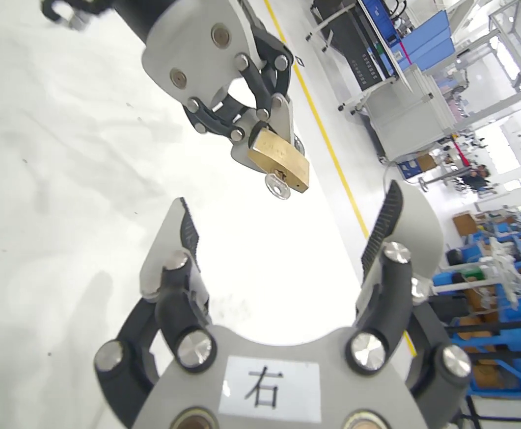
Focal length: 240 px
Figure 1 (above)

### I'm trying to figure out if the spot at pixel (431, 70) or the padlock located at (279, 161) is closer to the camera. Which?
the padlock located at (279, 161)

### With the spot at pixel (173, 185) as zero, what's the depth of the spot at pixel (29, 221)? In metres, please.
around -0.09 metres

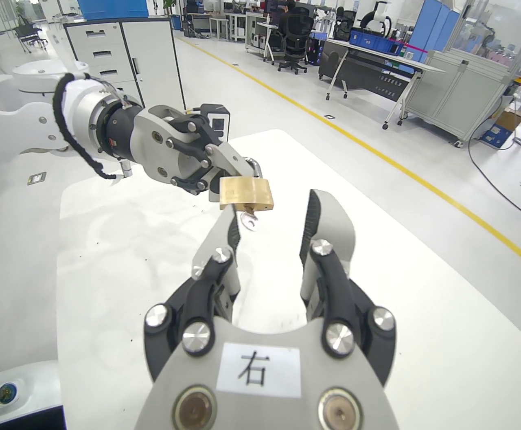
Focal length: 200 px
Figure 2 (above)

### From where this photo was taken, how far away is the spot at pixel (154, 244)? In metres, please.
around 0.34 metres

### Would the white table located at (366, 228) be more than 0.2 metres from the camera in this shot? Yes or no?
yes

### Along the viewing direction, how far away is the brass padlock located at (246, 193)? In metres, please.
around 0.17 metres

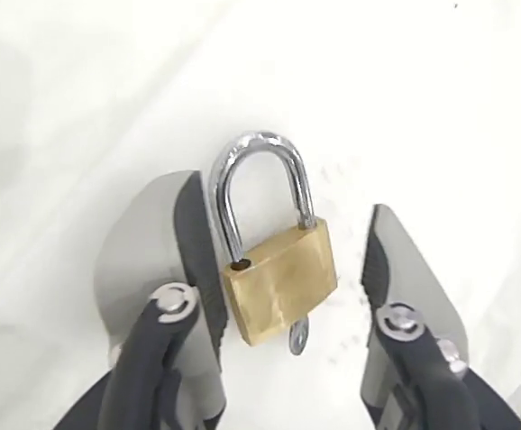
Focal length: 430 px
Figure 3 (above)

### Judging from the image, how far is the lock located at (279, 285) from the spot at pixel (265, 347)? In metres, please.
around 0.04 metres

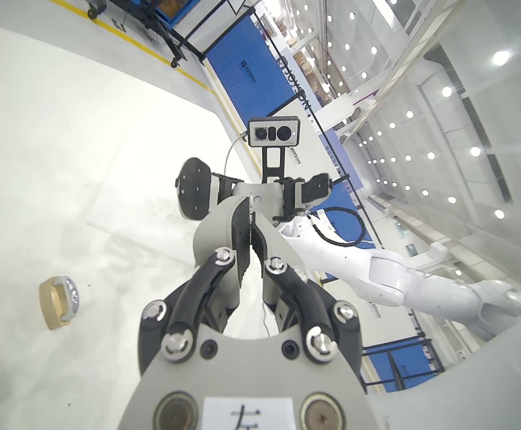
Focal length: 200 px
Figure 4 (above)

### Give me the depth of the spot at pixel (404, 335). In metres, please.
around 3.51 metres

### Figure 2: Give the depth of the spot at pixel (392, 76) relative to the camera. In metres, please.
around 2.29 metres

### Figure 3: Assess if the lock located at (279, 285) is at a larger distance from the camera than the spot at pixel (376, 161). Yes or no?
no

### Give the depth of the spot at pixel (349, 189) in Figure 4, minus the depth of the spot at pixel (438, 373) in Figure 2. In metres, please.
2.89 metres

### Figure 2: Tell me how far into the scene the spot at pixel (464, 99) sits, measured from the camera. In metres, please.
around 2.07 metres

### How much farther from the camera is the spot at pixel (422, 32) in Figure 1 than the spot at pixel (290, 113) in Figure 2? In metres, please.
2.48 metres

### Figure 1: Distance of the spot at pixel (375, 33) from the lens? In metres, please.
around 2.22 metres

